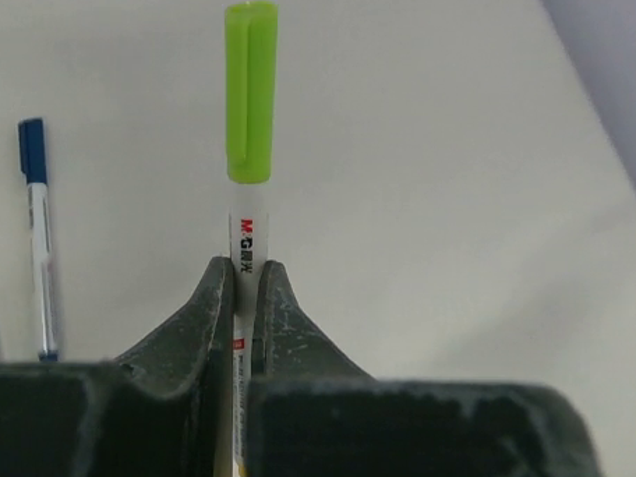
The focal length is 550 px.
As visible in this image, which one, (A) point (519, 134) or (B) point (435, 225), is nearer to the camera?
(B) point (435, 225)

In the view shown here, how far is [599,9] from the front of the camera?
580 millimetres

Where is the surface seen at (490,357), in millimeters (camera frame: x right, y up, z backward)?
(125, -86, -412)

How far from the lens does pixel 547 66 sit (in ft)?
1.827

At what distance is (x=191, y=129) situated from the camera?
0.352 m

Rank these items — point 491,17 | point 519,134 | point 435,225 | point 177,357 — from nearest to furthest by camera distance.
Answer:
point 177,357
point 435,225
point 519,134
point 491,17

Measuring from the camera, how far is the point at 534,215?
480mm

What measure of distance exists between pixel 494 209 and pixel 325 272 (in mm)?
174

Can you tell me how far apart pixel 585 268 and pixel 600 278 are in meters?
0.019

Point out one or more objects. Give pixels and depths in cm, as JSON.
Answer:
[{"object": "blue-capped pen", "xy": [39, 237], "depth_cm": 28.8}, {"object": "stubby light-green plastic cap", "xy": [250, 91], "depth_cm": 11.5}, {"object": "slim silvery-grey marker pen", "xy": [246, 237], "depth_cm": 13.3}]

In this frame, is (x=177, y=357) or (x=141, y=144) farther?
(x=141, y=144)

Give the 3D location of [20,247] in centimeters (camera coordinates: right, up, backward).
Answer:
(-16.1, -0.5, -28.4)

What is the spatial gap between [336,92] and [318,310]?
171mm

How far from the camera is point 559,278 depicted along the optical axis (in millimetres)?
471

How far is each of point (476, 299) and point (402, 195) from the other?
95 mm

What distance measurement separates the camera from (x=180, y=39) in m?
0.368

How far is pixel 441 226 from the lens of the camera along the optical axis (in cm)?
42.7

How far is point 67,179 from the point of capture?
0.306 m
